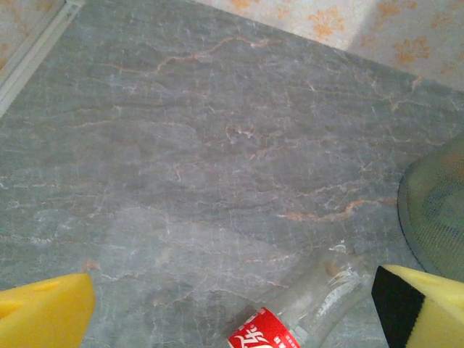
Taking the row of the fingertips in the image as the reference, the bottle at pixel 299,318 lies below it.
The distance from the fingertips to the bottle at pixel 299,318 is 205mm.
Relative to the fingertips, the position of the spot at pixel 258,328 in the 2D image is lower.
